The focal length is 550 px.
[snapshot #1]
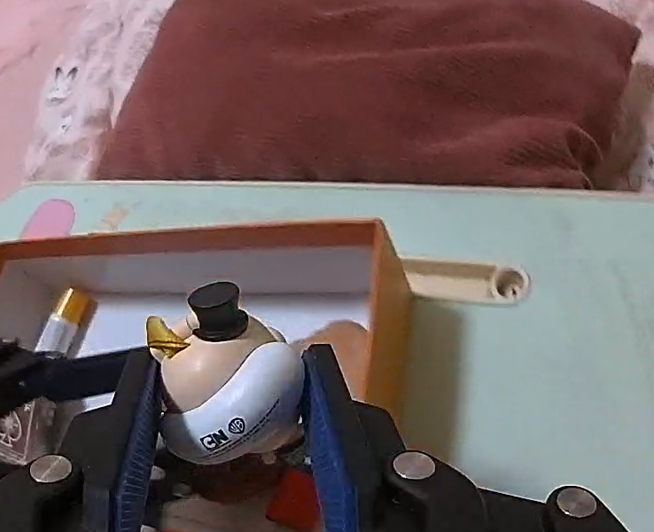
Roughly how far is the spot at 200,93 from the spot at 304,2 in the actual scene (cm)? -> 8.2
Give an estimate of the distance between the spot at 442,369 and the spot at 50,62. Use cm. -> 69.7
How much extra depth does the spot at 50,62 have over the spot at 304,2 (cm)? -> 37.1
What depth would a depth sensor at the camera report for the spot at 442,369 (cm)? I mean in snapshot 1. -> 23.4
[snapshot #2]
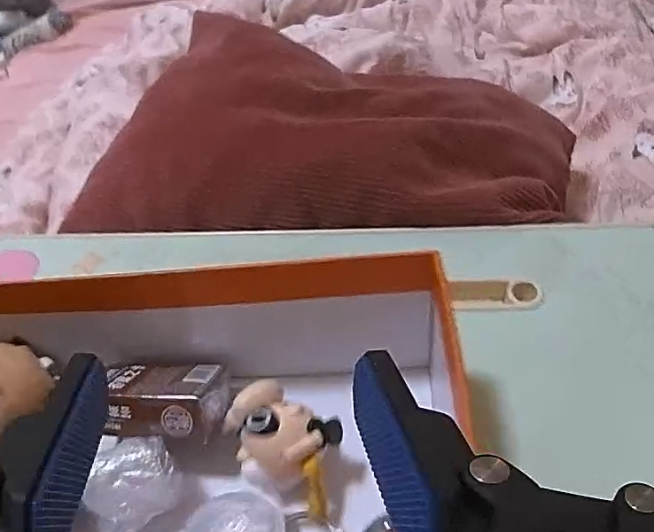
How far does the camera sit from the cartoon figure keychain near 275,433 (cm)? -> 18.4
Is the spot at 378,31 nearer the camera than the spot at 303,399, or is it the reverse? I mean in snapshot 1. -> spot at 303,399
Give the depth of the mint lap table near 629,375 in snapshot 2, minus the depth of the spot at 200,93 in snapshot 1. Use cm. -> -7.2
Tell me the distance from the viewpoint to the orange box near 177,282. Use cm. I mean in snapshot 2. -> 20.4
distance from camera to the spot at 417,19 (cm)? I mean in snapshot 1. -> 29.8
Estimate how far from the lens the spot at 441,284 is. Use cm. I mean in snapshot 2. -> 18.0
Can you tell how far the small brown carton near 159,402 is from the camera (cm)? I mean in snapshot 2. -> 19.4
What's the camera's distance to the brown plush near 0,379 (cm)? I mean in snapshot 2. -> 20.9
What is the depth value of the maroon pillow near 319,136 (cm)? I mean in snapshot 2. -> 32.2
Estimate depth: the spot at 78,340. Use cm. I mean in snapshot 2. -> 22.8
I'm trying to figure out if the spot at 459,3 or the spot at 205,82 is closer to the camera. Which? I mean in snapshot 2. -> spot at 205,82
